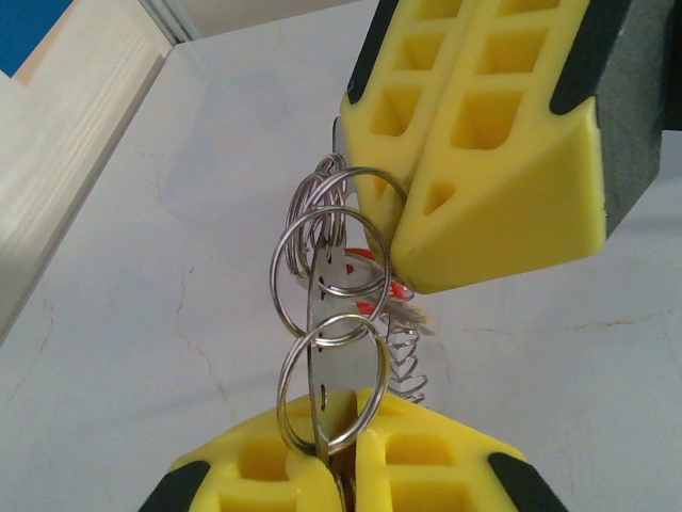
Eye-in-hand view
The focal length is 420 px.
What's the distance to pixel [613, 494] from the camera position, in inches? Looks like 8.8 in.
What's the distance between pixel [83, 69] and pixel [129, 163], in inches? Around 6.3 in.
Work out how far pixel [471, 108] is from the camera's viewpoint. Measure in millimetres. Pixel [471, 108] sits about 73 mm away.
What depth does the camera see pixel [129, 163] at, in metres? Its depth is about 0.549 m.
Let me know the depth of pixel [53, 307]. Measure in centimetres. Maybe 46.1 cm.
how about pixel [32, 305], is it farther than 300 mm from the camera Yes.
